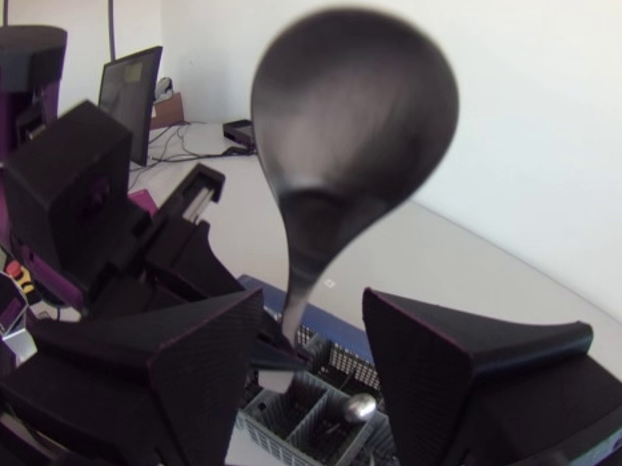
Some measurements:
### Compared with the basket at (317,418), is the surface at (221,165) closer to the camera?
No

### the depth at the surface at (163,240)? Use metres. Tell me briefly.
Approximately 0.13 m.

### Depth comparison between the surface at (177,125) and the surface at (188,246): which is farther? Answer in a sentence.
The surface at (177,125) is further away.

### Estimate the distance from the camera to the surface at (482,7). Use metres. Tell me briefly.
0.42 m from the camera.

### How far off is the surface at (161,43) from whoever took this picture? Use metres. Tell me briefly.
Roughly 2.03 m from the viewpoint.

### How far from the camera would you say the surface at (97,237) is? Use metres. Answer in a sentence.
Its depth is about 0.10 m.

